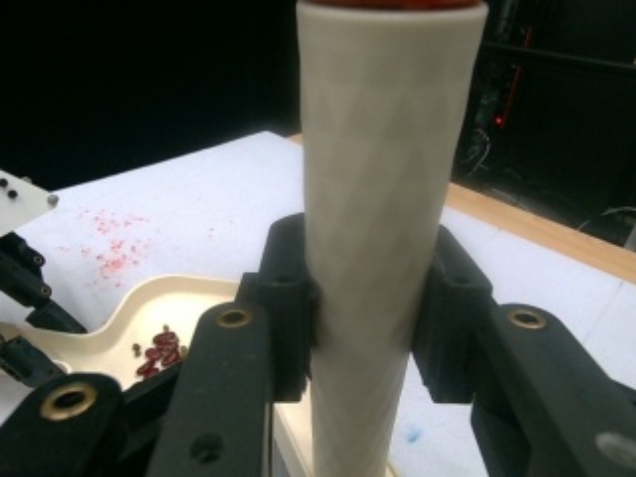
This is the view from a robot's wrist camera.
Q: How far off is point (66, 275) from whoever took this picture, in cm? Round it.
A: 38 centimeters
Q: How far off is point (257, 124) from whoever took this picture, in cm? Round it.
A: 157 centimeters
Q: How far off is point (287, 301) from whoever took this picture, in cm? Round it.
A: 8 centimeters
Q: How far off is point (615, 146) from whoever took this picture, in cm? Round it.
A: 152 centimeters
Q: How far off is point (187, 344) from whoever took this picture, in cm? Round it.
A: 32 centimeters
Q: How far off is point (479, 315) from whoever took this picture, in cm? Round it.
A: 8 centimeters
